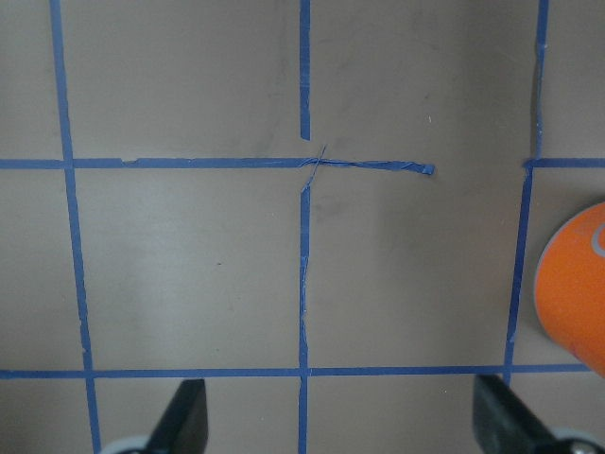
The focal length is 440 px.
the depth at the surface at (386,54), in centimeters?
around 43.7 cm

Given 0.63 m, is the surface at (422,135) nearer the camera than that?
yes

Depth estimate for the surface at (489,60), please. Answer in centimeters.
around 44.0 cm

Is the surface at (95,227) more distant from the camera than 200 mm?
yes

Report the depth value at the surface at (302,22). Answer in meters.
around 0.429 m

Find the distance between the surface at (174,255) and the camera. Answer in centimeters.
around 47.1 cm

